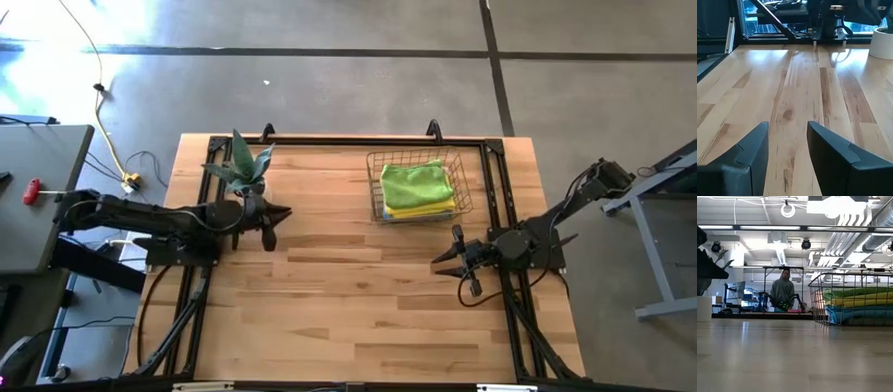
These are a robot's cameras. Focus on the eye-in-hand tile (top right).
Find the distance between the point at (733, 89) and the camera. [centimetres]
Approximately 40.1 centimetres.
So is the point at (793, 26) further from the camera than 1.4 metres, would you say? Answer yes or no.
No.
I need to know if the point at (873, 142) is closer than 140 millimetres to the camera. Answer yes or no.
No.
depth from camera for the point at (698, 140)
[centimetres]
Approximately 26.8 centimetres.
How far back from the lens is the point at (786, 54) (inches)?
Approximately 23.9 inches.
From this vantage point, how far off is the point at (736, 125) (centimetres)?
Approximately 30.1 centimetres.
